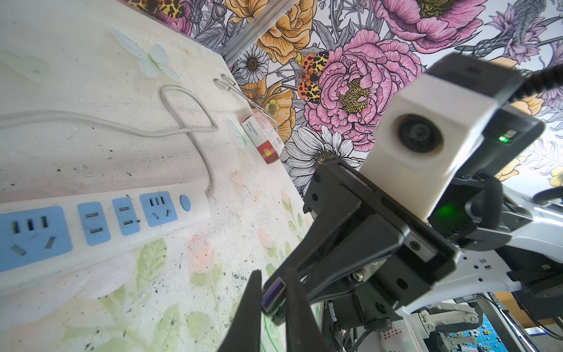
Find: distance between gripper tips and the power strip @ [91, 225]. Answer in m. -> 0.163
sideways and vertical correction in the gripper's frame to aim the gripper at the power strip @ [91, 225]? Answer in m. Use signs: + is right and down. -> -0.149, 0.021
